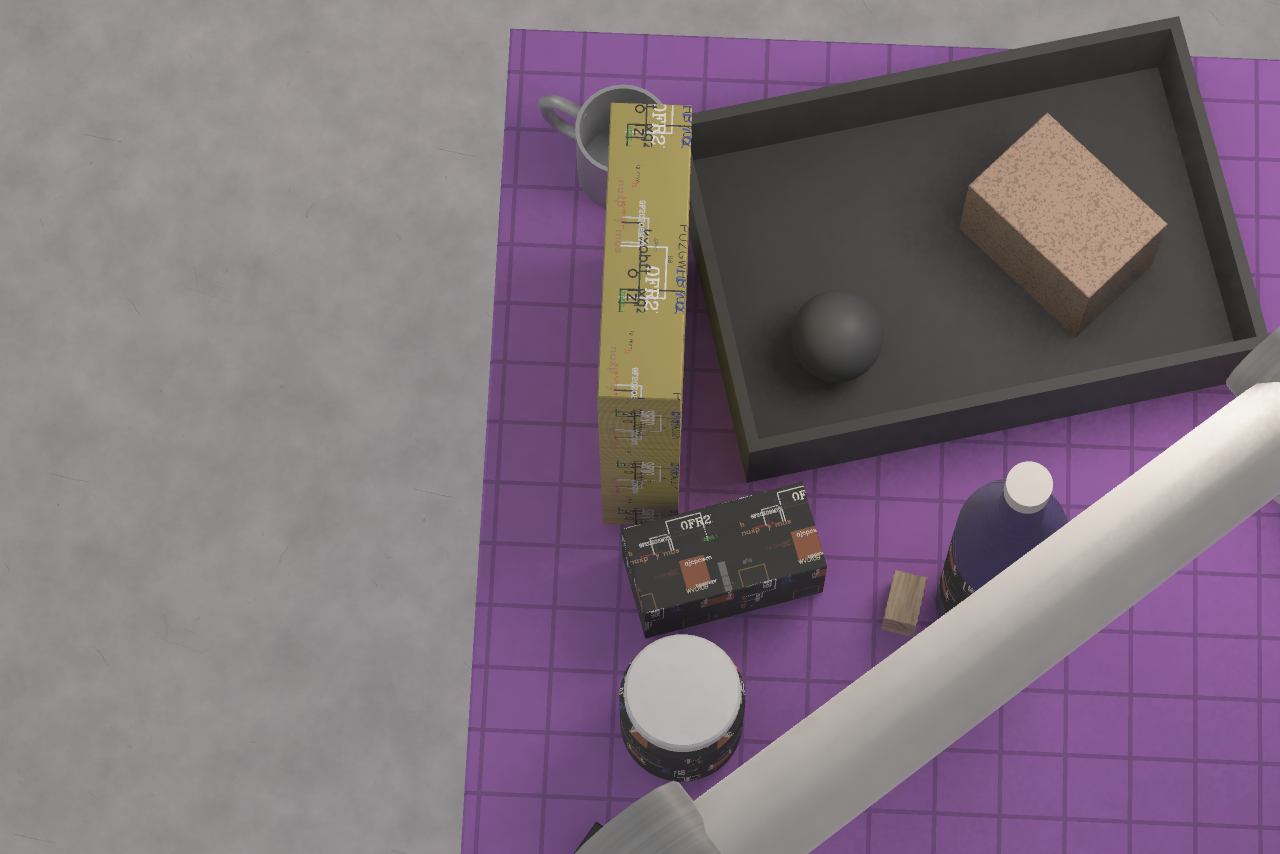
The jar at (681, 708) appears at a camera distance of 8 ft.
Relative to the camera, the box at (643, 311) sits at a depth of 8 ft.
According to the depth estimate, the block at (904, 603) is 9 ft from the camera.
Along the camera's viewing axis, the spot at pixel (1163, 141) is 9 ft out.
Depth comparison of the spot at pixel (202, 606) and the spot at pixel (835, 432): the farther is the spot at pixel (202, 606).
